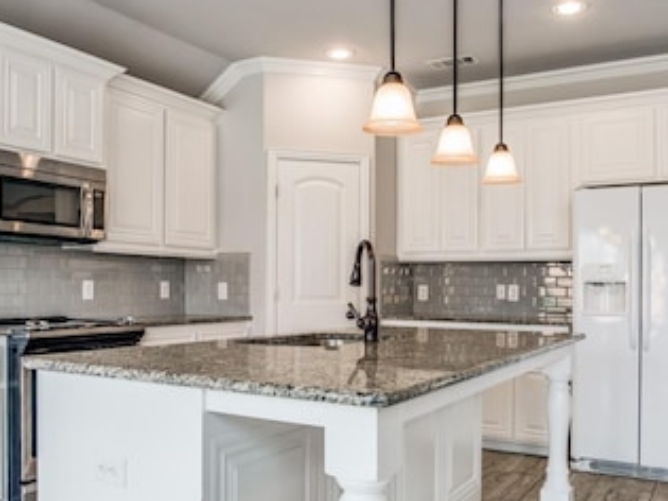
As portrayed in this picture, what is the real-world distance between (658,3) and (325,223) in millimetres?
2353

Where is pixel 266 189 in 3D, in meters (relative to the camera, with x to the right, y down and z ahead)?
(-0.46, -0.39, 4.74)

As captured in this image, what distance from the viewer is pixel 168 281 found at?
16.3ft

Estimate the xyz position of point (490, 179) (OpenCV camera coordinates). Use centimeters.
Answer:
(71, -31, 320)

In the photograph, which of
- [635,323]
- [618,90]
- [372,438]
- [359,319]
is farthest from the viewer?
[618,90]

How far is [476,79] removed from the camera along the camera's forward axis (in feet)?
17.4

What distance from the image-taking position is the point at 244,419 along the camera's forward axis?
1763mm

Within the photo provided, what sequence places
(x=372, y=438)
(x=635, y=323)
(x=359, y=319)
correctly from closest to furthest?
1. (x=372, y=438)
2. (x=359, y=319)
3. (x=635, y=323)

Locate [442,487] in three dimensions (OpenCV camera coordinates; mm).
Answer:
(468, 1026, 2953)

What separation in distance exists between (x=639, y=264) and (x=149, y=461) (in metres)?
3.29

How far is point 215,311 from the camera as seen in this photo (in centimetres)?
492

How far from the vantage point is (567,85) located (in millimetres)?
5074

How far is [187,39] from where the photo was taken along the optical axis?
4463 mm

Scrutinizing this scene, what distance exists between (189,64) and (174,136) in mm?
504

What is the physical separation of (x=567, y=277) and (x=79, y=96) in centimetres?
341

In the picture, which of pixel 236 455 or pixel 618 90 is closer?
pixel 236 455

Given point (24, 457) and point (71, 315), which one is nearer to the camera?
point (24, 457)

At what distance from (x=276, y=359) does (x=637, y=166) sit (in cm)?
326

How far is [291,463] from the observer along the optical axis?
1.93 meters

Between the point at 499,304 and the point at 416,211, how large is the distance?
0.96 metres

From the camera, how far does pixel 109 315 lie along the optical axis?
4450mm

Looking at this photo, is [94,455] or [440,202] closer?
[94,455]

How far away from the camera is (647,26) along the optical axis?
166 inches
